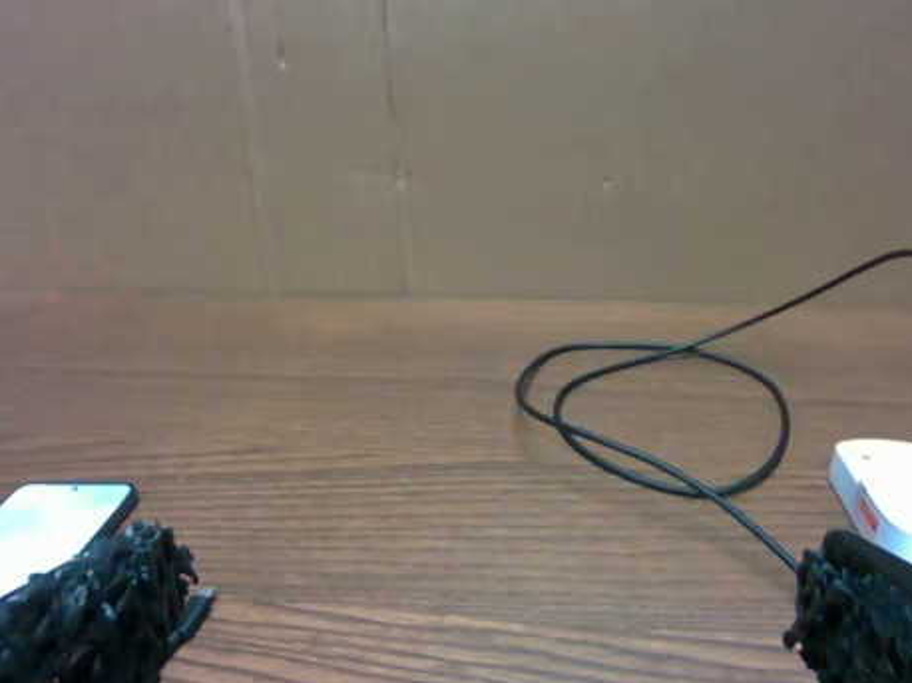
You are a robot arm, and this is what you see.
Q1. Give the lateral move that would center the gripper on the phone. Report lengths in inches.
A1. left by 10.0

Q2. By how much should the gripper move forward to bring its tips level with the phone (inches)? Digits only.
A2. 8.3

